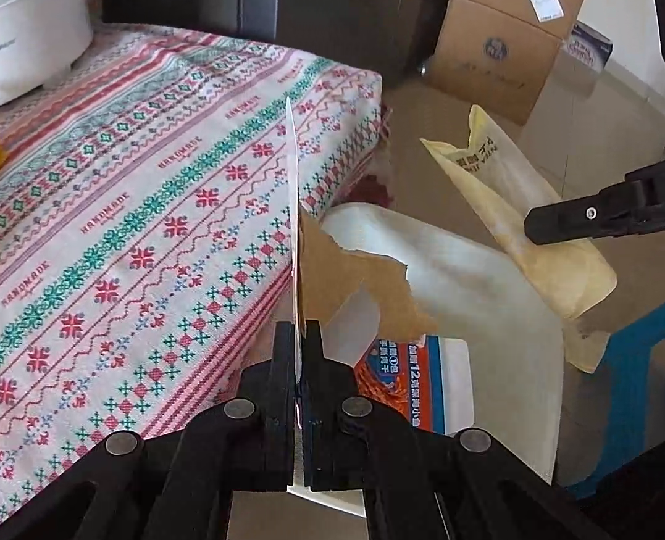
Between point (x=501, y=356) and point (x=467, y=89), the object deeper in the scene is point (x=467, y=89).
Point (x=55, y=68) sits 0.266 m from the camera.
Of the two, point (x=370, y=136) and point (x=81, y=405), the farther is point (x=370, y=136).
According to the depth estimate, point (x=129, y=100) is 0.273 m from the camera.
